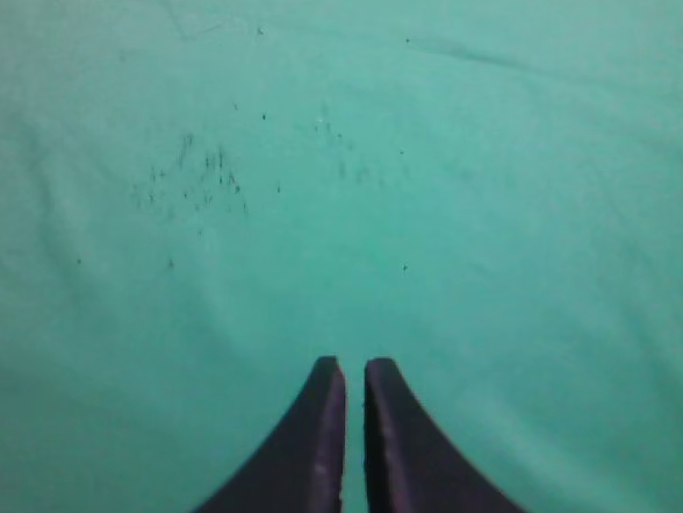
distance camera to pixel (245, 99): 318 mm
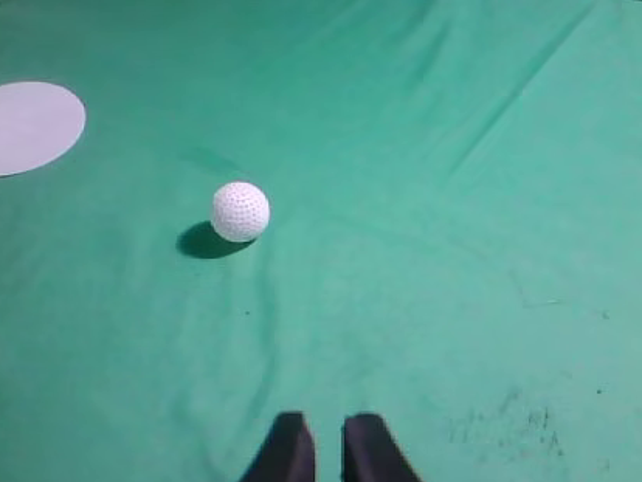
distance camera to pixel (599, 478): 363 mm
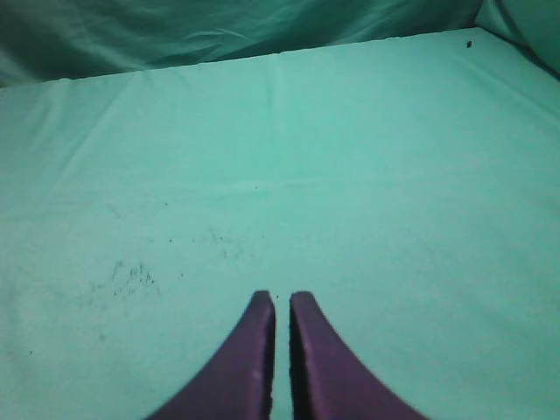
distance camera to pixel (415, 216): 340 mm
